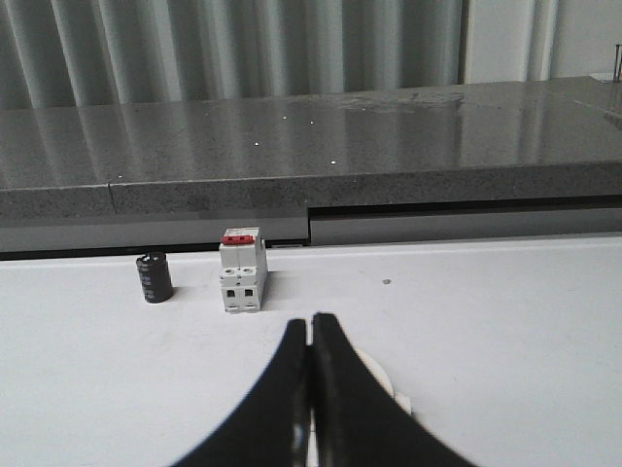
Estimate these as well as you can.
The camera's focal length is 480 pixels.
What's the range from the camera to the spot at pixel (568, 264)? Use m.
0.519
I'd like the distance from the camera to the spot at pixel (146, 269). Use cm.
48.6
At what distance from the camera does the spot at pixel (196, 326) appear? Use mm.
462
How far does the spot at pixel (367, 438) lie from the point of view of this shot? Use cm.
6.6
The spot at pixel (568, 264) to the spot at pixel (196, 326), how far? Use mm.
394
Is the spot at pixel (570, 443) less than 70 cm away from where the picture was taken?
Yep
